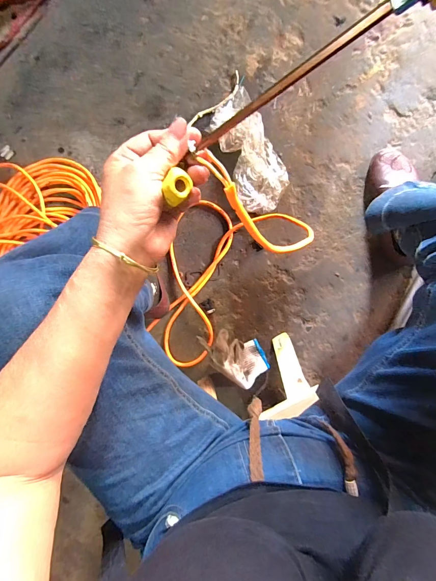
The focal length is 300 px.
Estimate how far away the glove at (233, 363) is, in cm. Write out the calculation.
Edge pixels: (197, 336), (251, 388)
Actual size ≈ 16.8 cm
Size in the image = sqrt((251 - 197)^2 + (388 - 336)^2) = 75 px
Distance = focal length * actual size / size in the image = 300 * 16.8 / 75 = 67.2 cm
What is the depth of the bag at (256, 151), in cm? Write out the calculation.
Edge pixels: (229, 95), (275, 210)
Actual size ≈ 26.5 cm
Size in the image = sqrt((275 - 229)^2 + (210 - 95)^2) = 124 px
Distance = focal length * actual size / size in the image = 300 * 26.5 / 124 = 64.1 cm
